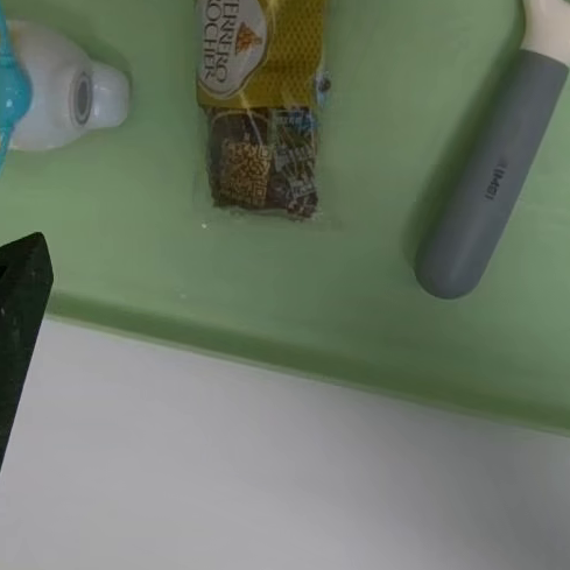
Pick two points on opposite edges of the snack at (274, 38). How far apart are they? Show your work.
Real span ≈ 3.9 cm
Edge pixels: (201, 34), (323, 42)
Span in pixels = √((323 − 201)² + (42 − 34)²) = 122 px
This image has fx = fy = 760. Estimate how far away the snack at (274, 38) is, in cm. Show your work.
Depth = focal length × real span / span in pixels = 760 × 3.9 / 122 = 24.3 cm
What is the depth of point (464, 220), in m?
0.250
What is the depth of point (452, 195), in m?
0.253
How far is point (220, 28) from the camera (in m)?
0.233
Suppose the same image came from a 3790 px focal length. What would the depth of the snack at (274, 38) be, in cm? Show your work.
Depth = focal length × real span / span in pixels = 3790 × 3.9 / 122 = 121.2 cm
